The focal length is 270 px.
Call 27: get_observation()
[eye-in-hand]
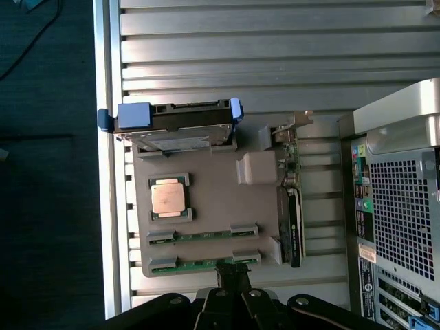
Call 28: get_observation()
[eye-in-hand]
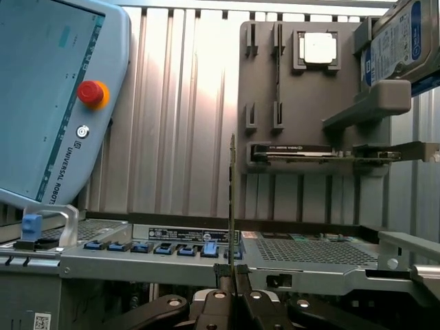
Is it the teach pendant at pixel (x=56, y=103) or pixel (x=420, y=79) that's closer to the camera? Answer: pixel (x=420, y=79)
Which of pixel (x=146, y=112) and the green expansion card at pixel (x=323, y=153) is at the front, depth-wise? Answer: green expansion card at pixel (x=323, y=153)
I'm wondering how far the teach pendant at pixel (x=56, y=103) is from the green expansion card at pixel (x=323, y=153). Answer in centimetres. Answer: 34.6
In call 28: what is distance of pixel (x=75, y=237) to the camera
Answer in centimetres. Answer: 24.8
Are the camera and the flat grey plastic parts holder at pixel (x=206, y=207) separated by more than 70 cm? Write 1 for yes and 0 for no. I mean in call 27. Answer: 0
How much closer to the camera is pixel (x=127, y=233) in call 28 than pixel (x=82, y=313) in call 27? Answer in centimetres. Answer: 82.4
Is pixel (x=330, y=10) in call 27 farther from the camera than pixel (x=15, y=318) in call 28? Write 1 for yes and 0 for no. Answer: 1
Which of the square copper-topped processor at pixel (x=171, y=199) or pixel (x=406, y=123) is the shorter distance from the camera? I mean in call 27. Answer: pixel (x=406, y=123)
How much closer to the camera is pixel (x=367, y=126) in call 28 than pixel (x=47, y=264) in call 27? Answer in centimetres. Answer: 81.1
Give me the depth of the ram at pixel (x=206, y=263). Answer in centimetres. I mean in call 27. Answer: 35.7
